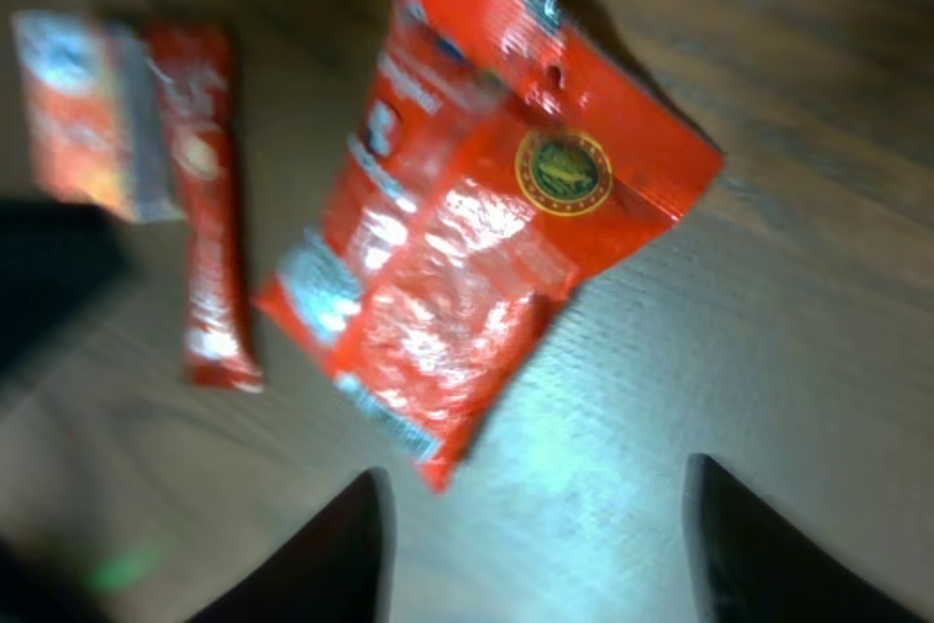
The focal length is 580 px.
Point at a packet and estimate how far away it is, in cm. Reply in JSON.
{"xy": [193, 61], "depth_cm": 23.0}
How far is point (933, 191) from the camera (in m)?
0.160
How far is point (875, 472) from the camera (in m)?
0.183
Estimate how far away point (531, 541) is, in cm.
23.7
